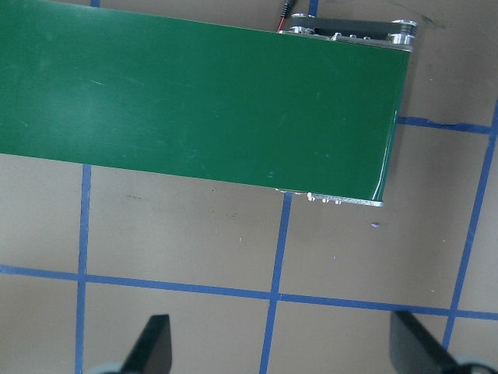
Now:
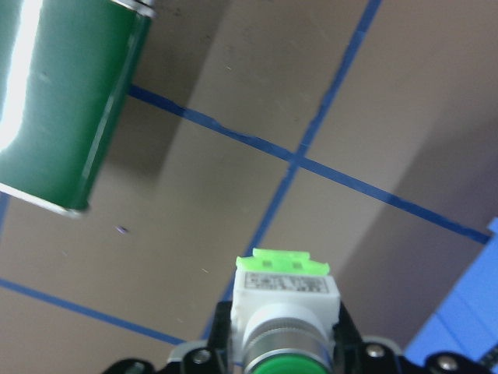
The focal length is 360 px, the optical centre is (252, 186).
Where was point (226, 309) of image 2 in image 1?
on the gripper
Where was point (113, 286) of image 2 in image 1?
[372, 275]
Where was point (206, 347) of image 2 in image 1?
on the gripper
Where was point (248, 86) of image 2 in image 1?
[447, 88]
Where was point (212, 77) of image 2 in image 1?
[421, 90]
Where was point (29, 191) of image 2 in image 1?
[346, 195]
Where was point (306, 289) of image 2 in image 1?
out of view
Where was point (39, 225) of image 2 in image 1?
[310, 239]
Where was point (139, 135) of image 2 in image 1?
hidden
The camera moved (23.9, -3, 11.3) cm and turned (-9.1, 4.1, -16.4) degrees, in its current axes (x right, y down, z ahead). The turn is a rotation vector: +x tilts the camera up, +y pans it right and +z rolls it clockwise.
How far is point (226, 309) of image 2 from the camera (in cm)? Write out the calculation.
Same point in image 1: it moves with the camera, so can't triangulate
Depth ≈ 14.5 cm
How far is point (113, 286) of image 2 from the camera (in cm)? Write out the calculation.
Same point in image 1: (372, 275)
Lens distortion: small
Corrected for the turn = (372, 275) rotated by (9.1, -4.1, 16.4) degrees = (321, 241)
Shift in x = 321 − 113 = 208 px
Pixels from centre = 321 − 252 = 69 px
Depth = (focal length × move right − pixels from centre × move ahead) / shift = (360 × 23.9 − 69 × 11.3) / 208 = (8604 − 779.7) / 208 = 7824.3 / 208 = 37.6 cm
